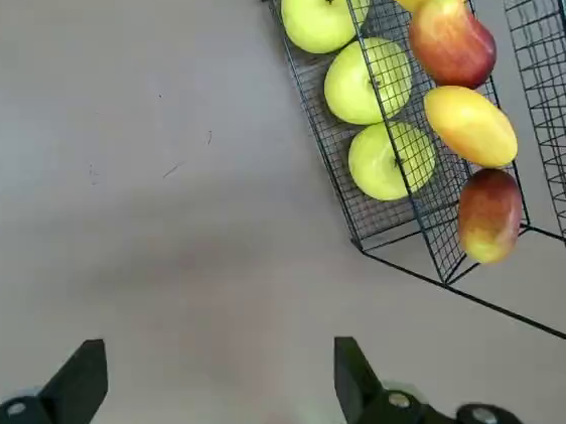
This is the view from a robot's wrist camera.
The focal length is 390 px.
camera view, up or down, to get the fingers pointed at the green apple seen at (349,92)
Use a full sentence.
In the gripper's camera frame, the direction toward the green apple seen at (349,92) is up.
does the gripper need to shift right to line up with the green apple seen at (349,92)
Yes
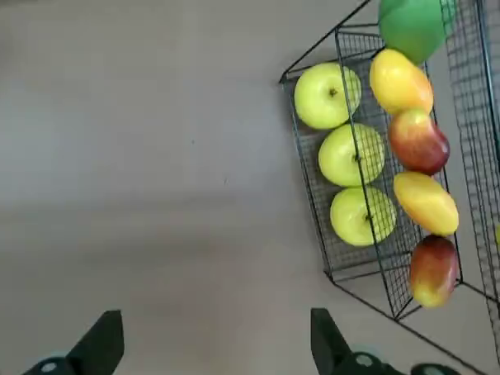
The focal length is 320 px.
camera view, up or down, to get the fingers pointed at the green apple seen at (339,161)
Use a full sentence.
In the gripper's camera frame, the direction toward the green apple seen at (339,161) is up.
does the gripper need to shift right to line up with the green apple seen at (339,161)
Yes
